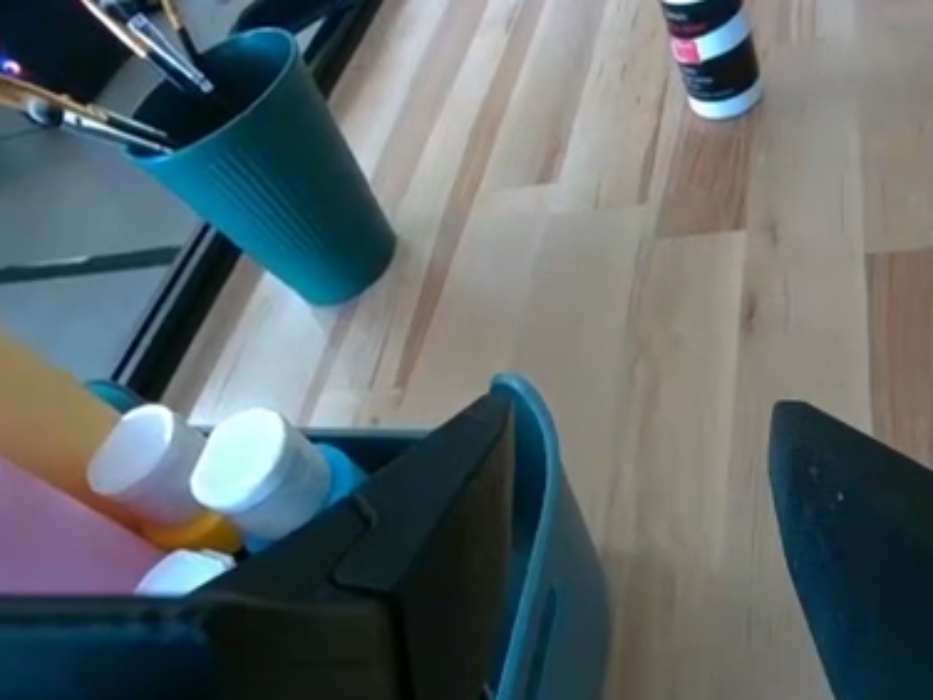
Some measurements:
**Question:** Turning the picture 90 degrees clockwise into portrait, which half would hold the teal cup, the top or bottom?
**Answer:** top

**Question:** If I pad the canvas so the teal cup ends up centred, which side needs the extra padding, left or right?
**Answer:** left

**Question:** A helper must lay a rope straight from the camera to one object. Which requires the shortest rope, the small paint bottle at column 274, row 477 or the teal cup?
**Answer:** the small paint bottle

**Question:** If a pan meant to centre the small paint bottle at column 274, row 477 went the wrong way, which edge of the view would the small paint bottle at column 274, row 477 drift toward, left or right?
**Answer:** left

